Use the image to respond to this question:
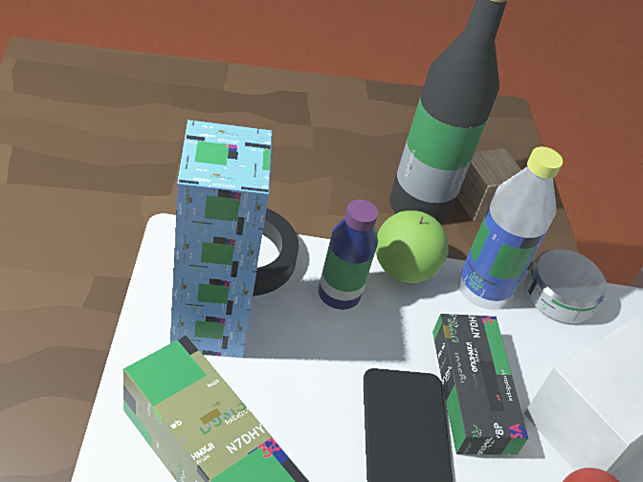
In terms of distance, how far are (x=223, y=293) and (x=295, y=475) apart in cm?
17.0

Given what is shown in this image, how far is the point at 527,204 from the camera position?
2.529ft

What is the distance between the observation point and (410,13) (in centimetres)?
250.5

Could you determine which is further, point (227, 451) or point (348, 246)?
point (348, 246)

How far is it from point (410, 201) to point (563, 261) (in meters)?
0.18

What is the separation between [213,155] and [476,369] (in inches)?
12.99

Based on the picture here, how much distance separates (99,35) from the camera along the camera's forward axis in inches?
84.89

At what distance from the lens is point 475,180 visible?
949 millimetres

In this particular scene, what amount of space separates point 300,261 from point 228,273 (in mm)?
197

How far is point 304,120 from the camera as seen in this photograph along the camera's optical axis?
3.433 feet

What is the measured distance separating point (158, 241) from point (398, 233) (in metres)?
0.25

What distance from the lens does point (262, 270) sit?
828 mm

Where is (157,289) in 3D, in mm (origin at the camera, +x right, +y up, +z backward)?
(-165, -49, -820)

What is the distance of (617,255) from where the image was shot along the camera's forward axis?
1.90 m

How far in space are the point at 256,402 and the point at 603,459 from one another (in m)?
0.32

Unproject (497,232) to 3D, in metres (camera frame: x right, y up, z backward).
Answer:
(0.175, 0.008, -0.802)

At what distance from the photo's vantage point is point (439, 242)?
84.1cm

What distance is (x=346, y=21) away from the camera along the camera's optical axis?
241.2cm

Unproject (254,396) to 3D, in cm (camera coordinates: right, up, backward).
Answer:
(-6.2, -14.4, -75.3)
